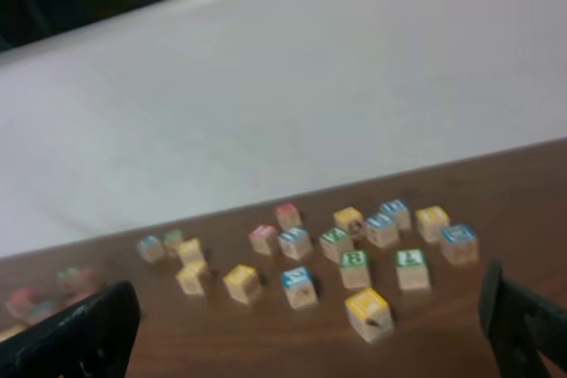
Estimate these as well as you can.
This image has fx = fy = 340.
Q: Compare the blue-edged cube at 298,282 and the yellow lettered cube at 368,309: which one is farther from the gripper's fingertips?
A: the blue-edged cube
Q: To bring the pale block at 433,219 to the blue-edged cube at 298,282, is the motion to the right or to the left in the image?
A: left
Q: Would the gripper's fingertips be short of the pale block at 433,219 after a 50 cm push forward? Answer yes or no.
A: no
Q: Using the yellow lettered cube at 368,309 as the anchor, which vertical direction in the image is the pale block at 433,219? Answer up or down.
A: up
